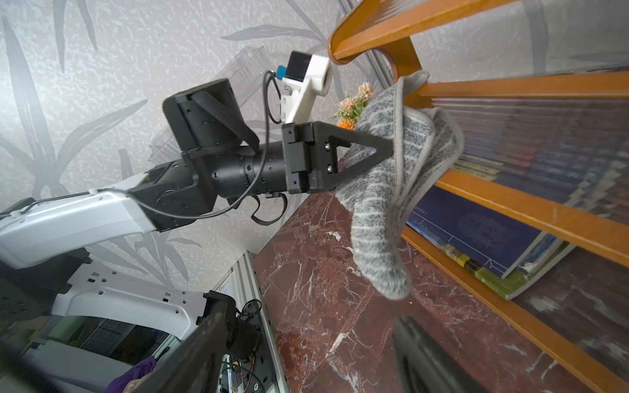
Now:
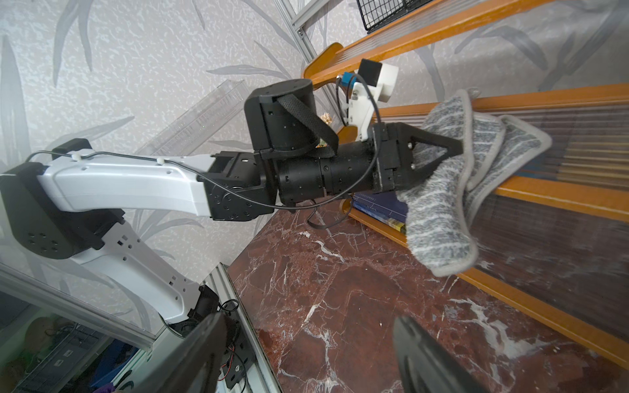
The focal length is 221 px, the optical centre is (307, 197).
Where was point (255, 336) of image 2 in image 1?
[276, 350]
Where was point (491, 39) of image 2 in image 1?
out of view
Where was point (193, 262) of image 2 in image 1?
[220, 250]
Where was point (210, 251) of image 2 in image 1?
[236, 239]
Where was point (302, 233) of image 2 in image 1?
[332, 234]
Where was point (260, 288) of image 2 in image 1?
[283, 292]
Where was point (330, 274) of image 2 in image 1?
[362, 297]
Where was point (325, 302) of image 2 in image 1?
[355, 333]
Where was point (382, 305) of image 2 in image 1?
hidden
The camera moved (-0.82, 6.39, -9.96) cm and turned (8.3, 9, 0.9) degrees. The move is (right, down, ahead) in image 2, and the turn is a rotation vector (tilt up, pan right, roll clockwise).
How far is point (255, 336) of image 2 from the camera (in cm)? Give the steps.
Same point in image 1: (276, 350)
Lens distortion: small, but non-square pixels can throw off triangulation
Depth ≈ 48.1 cm
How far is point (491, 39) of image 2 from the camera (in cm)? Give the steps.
Same point in image 1: out of view, so can't triangulate
Depth ≈ 46.3 cm
